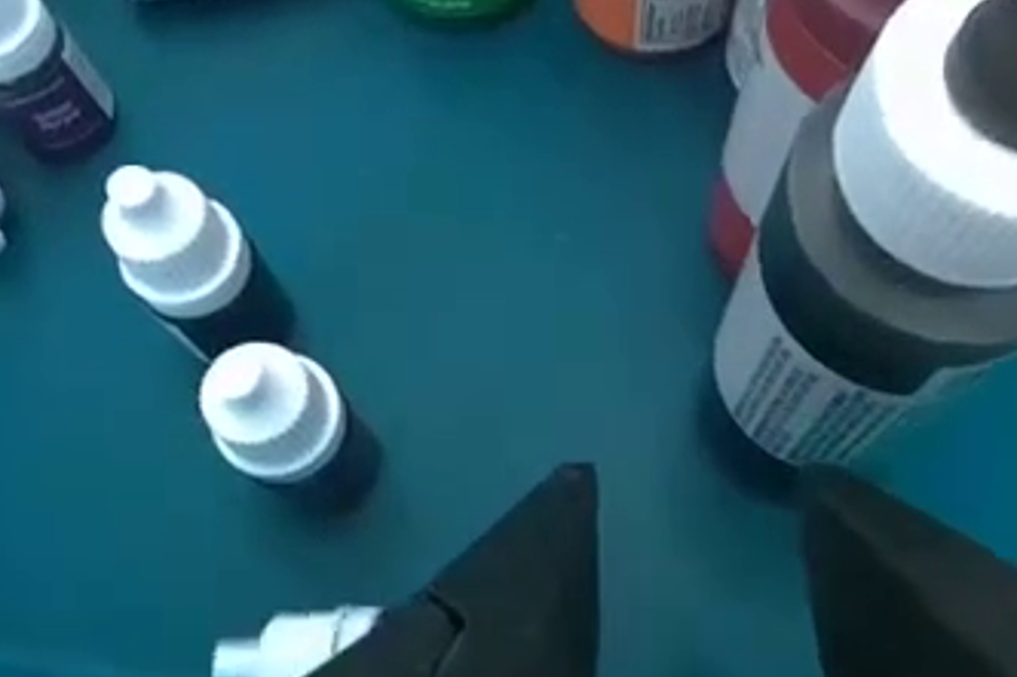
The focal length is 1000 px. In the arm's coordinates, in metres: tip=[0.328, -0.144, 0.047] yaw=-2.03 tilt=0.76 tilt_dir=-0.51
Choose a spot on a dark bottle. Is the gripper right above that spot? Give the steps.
Dark bottle: pixel (941, 234)
Where the gripper would land: (652, 588)
Offset right in the picture ≈ 0.019 m
Offset up in the picture ≈ 0.018 m
Picture right, in the arm's axes = (cos(yaw), sin(yaw)) = (cos(-2.03), sin(-2.03)) = (-0.443, -0.896)
Picture up, in the arm's axes = (-sin(yaw), cos(yaw)) = (0.896, -0.443)
Move = offset right × picture right + offset up × picture up = 0.019 × (-0.443, -0.896) + 0.018 × (0.896, -0.443) = (0.008, -0.025) m
Goal = tip + move = (0.328, -0.144) + (0.008, -0.025) = (0.336, -0.169) m
Distance to move = √(0.008² + (-0.025)²) = 0.026 m
Lined up (within 0.02 m)? 0.026 ≥ 0.02, so no
